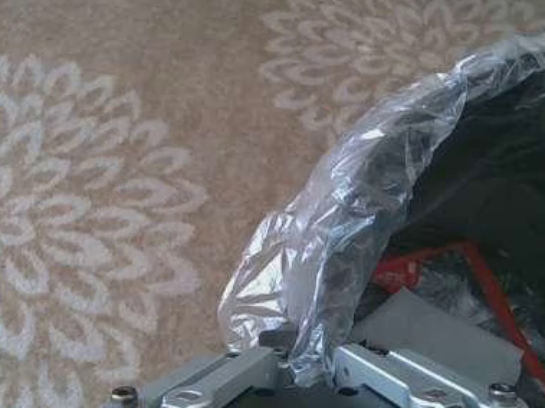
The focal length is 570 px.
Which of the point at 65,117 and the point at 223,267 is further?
the point at 65,117

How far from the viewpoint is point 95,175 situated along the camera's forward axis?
605mm

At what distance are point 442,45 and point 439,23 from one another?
0.044 m

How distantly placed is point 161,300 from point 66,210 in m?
0.142

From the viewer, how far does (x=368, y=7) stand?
0.804 metres

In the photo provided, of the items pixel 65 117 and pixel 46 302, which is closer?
pixel 46 302

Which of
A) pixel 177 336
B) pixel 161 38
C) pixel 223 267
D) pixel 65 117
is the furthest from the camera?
pixel 161 38

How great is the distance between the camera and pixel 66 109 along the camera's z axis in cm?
64.7

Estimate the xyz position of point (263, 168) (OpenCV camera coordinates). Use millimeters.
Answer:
(-10, -39, 635)

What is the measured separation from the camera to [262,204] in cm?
61.0

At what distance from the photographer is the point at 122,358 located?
1.662 ft

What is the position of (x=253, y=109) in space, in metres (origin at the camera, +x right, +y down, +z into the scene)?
(-0.022, -0.112, 0.680)

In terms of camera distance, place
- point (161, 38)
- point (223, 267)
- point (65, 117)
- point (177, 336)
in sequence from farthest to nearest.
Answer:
1. point (161, 38)
2. point (65, 117)
3. point (223, 267)
4. point (177, 336)

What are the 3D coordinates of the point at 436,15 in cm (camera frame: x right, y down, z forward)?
(23.4, -27.0, 81.3)

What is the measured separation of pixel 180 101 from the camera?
674mm

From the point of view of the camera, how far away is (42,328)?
20.16 inches

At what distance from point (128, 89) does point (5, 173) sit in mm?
172

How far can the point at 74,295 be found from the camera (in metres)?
0.532

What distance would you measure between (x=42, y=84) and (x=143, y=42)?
0.136 m

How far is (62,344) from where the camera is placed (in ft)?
1.663

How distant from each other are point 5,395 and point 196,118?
35.1 centimetres

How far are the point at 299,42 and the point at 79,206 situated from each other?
361 millimetres
